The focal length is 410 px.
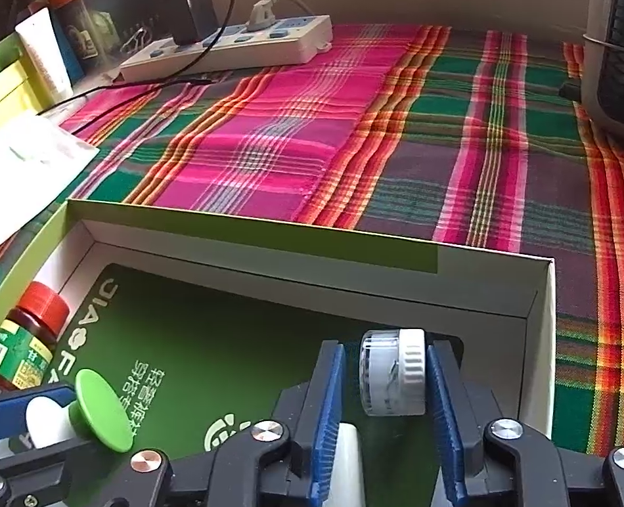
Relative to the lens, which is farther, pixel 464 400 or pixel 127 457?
pixel 127 457

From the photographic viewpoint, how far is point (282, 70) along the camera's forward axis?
33.7 cm

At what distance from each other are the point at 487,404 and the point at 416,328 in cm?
5.9

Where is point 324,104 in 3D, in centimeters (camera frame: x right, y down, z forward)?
(0.7, -10.6, 27.5)

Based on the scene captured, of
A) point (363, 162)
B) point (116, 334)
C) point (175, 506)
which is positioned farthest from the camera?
point (363, 162)

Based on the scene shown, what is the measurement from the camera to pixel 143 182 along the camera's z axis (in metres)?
0.257

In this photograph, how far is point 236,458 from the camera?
73mm

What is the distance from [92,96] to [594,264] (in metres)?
0.566

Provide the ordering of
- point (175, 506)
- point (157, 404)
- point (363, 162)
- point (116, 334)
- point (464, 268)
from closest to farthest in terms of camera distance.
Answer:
point (175, 506) → point (464, 268) → point (157, 404) → point (116, 334) → point (363, 162)

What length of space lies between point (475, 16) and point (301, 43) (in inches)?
7.99

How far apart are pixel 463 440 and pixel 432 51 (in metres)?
0.335

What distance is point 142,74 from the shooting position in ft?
1.354

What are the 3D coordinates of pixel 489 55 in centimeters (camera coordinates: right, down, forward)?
(14.8, -17.4, 29.6)

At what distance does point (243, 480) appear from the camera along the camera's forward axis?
0.067 meters

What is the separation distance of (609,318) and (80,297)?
0.837 feet

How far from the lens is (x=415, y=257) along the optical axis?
0.131m

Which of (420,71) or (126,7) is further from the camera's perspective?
(126,7)

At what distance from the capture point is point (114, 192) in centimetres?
25.7

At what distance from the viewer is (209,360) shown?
0.509ft

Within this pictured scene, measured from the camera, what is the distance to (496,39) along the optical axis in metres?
0.319

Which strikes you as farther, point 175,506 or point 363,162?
point 363,162

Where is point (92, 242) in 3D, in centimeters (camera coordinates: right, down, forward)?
(-13.6, -0.6, 22.3)

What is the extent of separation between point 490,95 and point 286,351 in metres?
0.223
